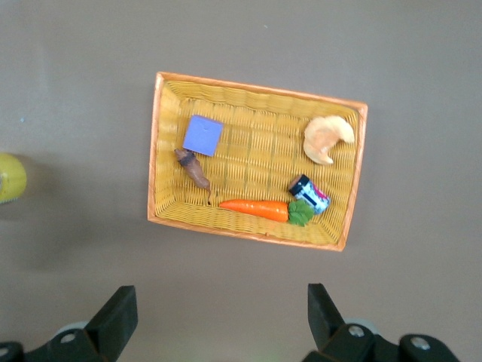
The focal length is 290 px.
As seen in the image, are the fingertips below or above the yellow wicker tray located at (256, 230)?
below
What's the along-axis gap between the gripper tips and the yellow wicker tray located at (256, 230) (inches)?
roughly 16.1 in
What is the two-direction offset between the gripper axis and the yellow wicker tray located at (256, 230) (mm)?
right 42 mm / down 83 mm
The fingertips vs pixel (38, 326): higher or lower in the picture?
higher
